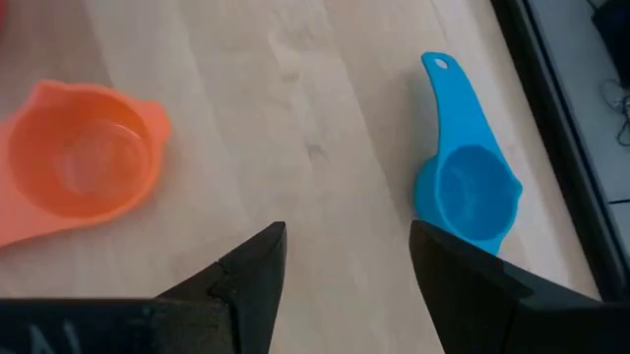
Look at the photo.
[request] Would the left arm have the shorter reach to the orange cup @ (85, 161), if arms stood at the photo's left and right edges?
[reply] Yes
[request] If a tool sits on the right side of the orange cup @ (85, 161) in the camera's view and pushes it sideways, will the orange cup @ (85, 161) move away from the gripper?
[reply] Yes
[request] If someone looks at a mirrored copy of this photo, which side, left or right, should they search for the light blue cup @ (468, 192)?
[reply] Left
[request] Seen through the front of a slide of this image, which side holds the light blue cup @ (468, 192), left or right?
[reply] Right
